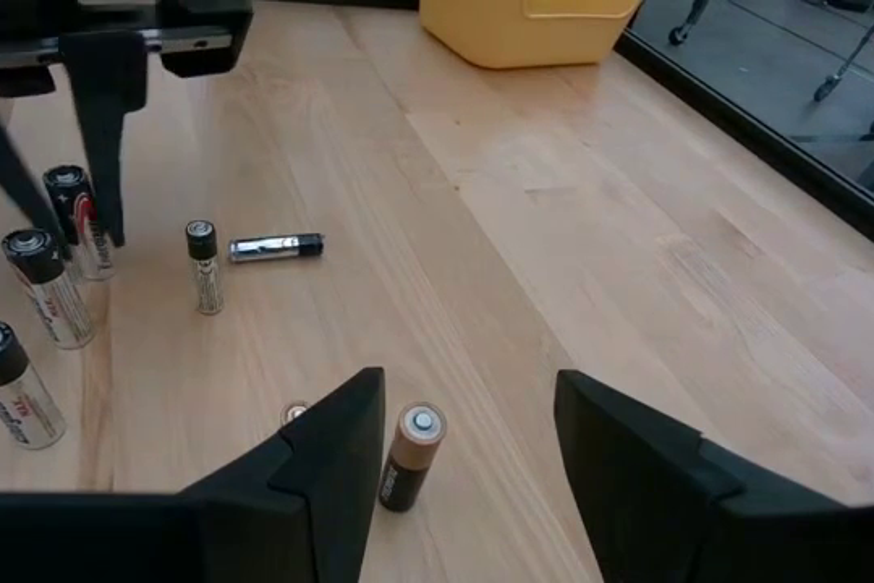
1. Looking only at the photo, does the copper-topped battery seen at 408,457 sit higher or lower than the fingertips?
lower
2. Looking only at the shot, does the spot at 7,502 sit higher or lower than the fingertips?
lower
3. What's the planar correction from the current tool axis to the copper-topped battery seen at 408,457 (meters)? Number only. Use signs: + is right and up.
(-0.015, -0.042)
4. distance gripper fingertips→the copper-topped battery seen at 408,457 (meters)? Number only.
0.053
